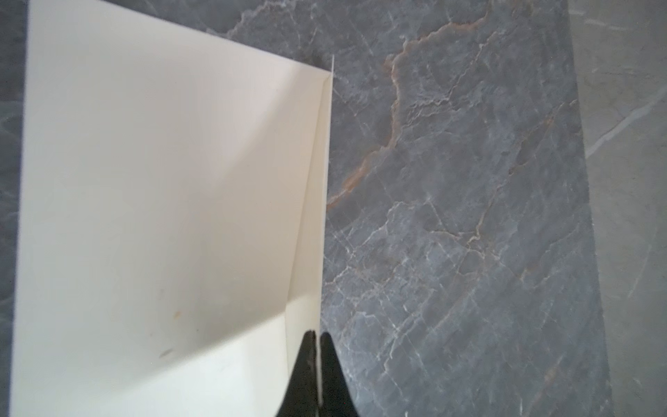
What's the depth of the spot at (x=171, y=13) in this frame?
Roughly 92 millimetres from the viewpoint.
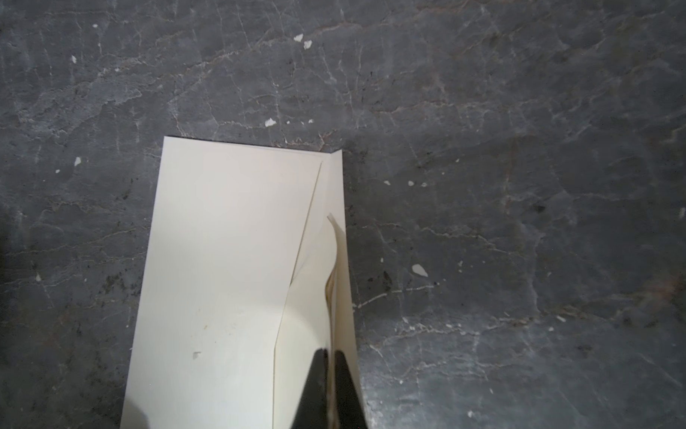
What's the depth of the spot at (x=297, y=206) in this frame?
Roughly 151 millimetres from the viewpoint.
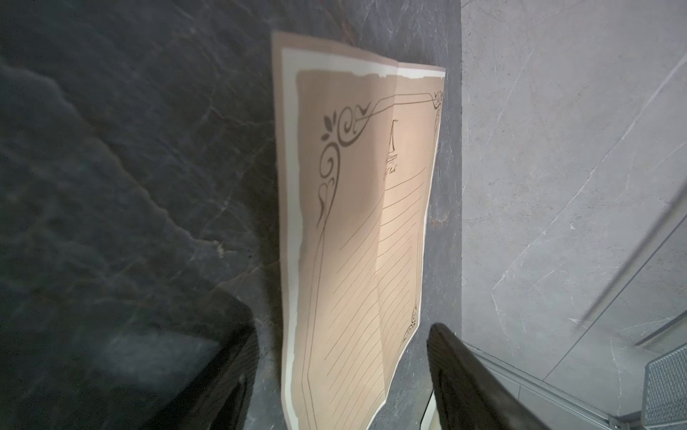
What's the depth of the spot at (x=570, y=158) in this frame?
Roughly 285 millimetres from the viewpoint.
